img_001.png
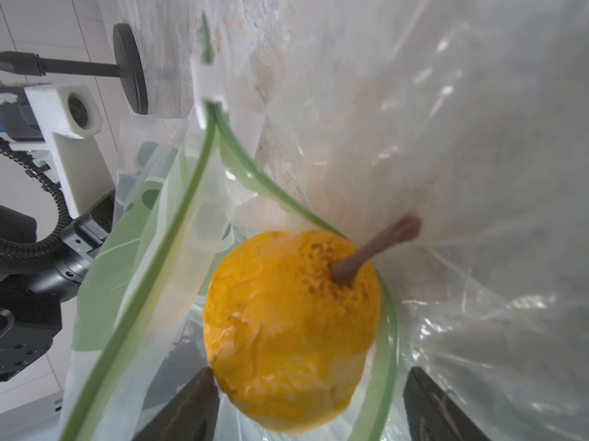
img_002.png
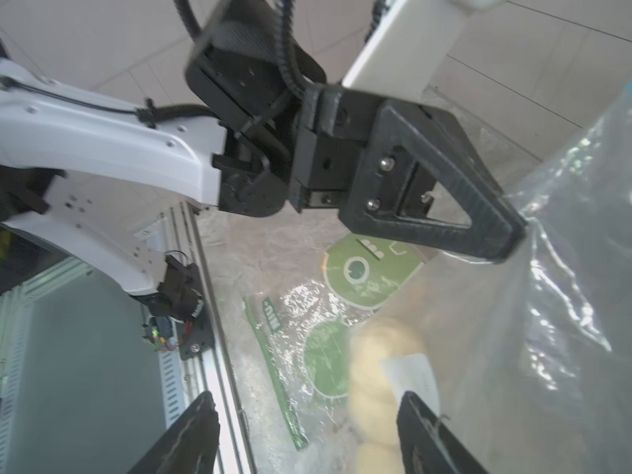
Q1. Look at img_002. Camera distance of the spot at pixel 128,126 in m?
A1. approx. 0.21 m

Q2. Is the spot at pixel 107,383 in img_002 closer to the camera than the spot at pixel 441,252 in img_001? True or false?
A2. false

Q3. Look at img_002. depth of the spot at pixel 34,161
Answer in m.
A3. approx. 0.21 m

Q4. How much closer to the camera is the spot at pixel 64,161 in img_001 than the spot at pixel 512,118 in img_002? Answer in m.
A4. 0.40 m

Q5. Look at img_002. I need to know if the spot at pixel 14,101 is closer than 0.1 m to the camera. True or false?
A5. false

